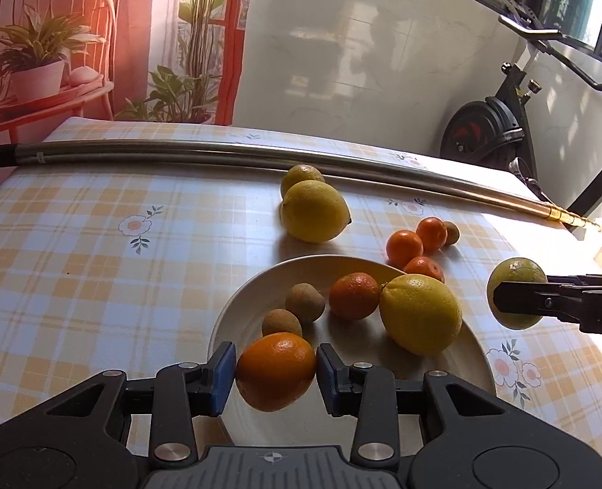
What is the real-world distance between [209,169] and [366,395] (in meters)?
0.357

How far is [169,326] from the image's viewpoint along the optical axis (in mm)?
222

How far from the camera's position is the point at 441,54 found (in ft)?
4.343

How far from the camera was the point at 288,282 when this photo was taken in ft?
0.820

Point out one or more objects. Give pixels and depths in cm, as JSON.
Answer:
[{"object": "checked tablecloth", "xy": [72, 256], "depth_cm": 24.6}, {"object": "mandarin", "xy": [353, 294], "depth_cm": 23.9}, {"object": "orange", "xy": [275, 369], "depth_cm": 13.0}, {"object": "cream plate", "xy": [476, 358], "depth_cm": 22.4}, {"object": "exercise bike", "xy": [492, 131], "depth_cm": 117.1}, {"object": "long metal pole", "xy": [233, 159], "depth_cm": 39.3}]

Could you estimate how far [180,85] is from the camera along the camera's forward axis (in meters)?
0.946

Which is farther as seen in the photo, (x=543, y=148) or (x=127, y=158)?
(x=543, y=148)

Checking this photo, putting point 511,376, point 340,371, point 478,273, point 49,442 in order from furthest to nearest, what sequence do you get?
1. point 478,273
2. point 511,376
3. point 340,371
4. point 49,442

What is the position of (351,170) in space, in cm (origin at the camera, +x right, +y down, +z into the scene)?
(6.4, -9.4, 42.7)

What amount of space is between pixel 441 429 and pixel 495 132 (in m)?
1.408

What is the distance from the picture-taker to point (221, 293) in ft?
0.839

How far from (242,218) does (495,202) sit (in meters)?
0.402

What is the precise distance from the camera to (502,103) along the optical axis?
1115mm

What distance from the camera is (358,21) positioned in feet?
3.979

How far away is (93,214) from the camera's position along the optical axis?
0.292 meters

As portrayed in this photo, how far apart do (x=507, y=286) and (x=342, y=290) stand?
0.372 feet

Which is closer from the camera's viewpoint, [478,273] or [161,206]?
[161,206]

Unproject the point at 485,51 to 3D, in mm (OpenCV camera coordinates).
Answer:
(902, -939, 1301)
